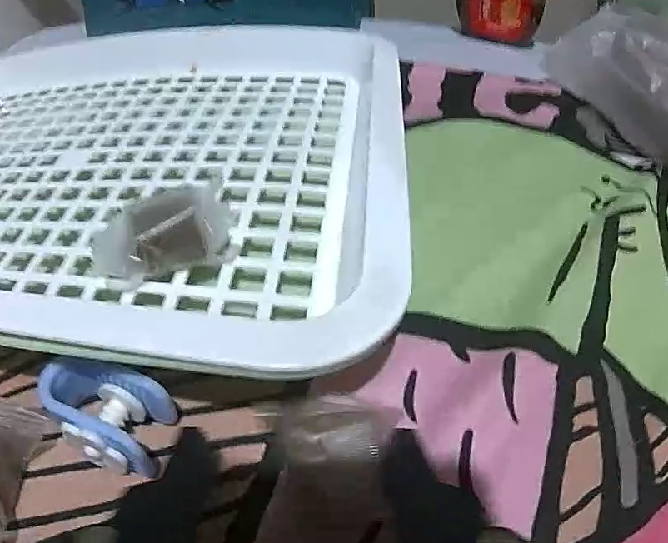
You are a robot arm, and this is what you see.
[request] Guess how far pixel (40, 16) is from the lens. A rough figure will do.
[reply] around 21 inches
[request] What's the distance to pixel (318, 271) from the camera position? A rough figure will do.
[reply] around 7 inches
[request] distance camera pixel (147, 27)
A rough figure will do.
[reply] around 16 inches
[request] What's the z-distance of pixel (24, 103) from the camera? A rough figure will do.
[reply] around 12 inches
